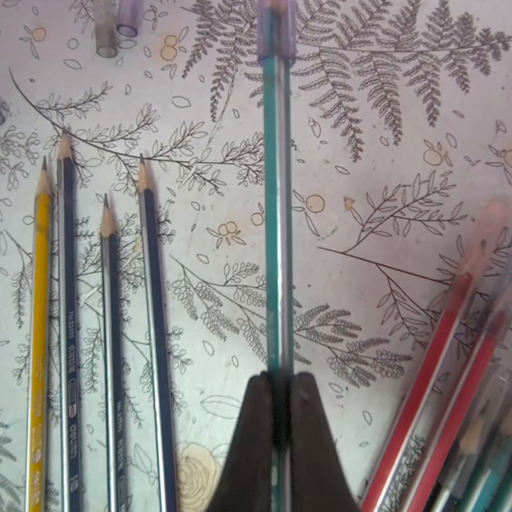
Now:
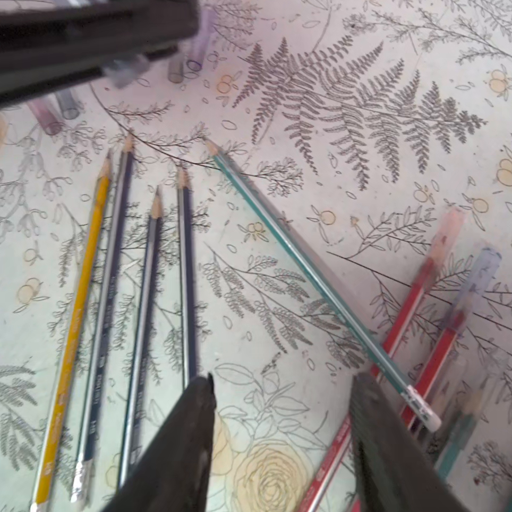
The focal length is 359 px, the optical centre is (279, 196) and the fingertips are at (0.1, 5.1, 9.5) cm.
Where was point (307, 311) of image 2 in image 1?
[300, 324]
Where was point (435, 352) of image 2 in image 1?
[473, 362]
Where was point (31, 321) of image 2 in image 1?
out of view
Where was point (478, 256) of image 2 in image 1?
out of view
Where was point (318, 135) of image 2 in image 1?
[293, 97]
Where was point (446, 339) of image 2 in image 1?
[487, 346]
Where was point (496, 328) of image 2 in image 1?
out of view
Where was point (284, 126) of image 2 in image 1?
[249, 91]
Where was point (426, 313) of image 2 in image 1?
[449, 308]
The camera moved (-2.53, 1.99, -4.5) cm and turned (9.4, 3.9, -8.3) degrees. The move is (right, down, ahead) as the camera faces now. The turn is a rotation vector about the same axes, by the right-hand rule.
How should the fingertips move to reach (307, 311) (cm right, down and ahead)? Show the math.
Same point in image 1: (300, 324)
Lens distortion: small
With the camera's turn undone = (300, 324) rotated by (-9.4, -3.9, 8.3) degrees = (252, 395)
Shift in y = 395 - 311 = 84 px
Pixels from centre = 395 - 196 = 199 px
Depth = (focal length * move down - pixels from centre * move ahead) / shift = (359 * 1.99 - 199 * (-4.5)) / 84 = (714.41 - (-895.5)) / 84 = 1609.91 / 84 = 19.2 cm
Right of the camera ≈ 1.5 cm
Down from the camera ≈ 5.8 cm
Offset = (right, down, depth) - fingertips = (1.5, 5.8, 19.2) - (0.1, 5.1, 9.5) = (1.4, 0.7, 9.7) cm
Between the fingers? no
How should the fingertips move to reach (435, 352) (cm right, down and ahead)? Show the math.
Same point in image 1: (473, 362)
Lens distortion: small
With the camera's turn undone = (473, 362) rotated by (-9.4, -3.9, 8.3) degrees = (429, 460)
Shift in y = 460 - 352 = 108 px
Pixels from centre = 460 - 196 = 264 px
Depth = (focal length * move down - pixels from centre * move ahead) / shift = (359 * 1.99 - 264 * (-4.5)) / 108 = (714.41 - (-1188)) / 108 = 1902.41 / 108 = 17.6 cm
Right of the camera ≈ 7.7 cm
Down from the camera ≈ 7.2 cm
Offset = (right, down, depth) - fingertips = (7.7, 7.2, 17.6) - (0.1, 5.1, 9.5) = (7.6, 2.1, 8.1) cm
Between the fingers? no
